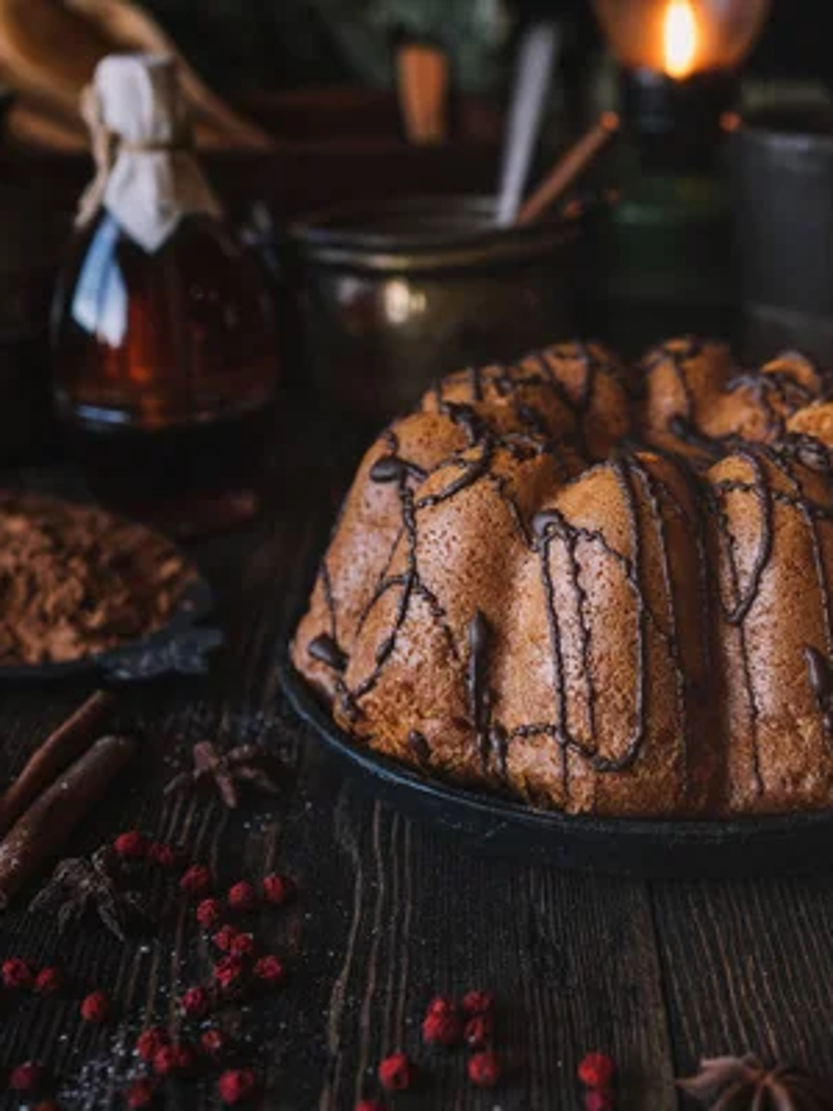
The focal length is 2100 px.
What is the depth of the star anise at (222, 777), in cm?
73.5
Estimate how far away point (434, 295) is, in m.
0.929
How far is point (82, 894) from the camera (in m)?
0.673
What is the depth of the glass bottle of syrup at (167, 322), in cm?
87.9
